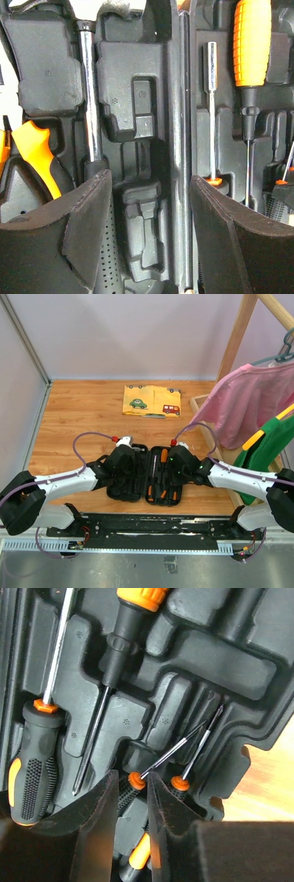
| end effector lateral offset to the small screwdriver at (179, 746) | right 1 inch |
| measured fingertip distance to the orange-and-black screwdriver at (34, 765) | 3 inches |
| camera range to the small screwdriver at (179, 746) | 5 inches |
